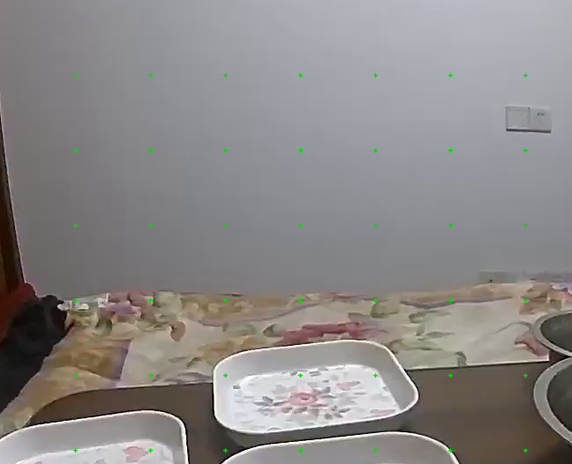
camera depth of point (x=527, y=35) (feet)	7.1
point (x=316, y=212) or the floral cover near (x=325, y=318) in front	floral cover near (x=325, y=318)
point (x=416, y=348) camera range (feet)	4.2
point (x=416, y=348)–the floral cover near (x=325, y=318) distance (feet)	0.9
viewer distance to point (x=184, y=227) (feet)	7.7
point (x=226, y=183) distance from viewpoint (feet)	7.6
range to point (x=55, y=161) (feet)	7.6
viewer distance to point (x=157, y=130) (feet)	7.5
